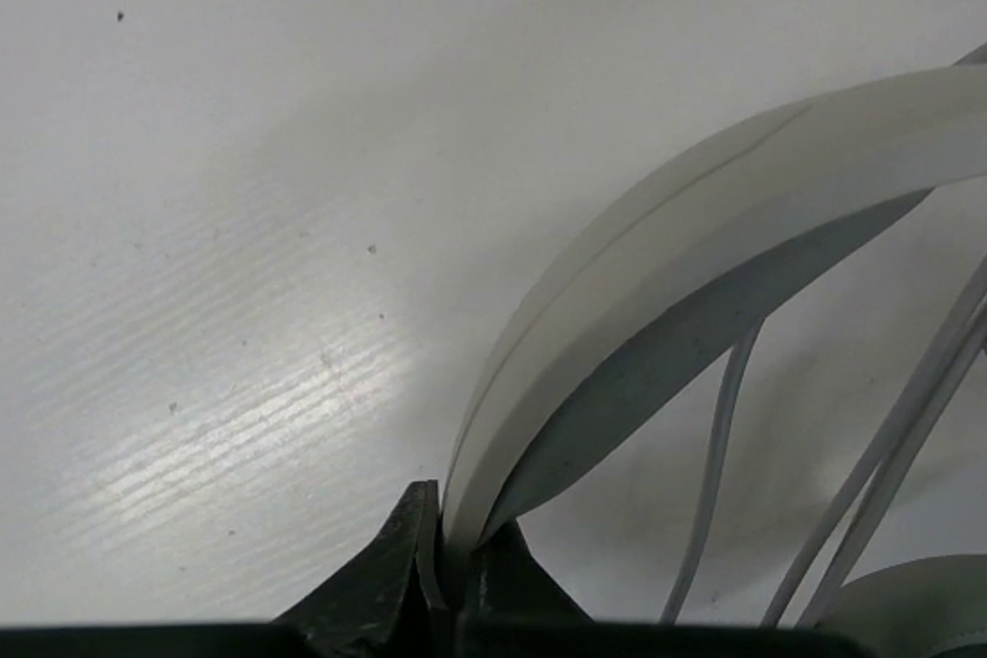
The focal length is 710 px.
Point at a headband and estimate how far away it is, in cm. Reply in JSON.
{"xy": [672, 224], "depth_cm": 9.2}
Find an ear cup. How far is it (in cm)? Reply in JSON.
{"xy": [978, 648], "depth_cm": 17.8}
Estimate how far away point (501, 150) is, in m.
0.241
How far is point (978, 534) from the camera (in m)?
0.271
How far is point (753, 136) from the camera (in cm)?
9.5
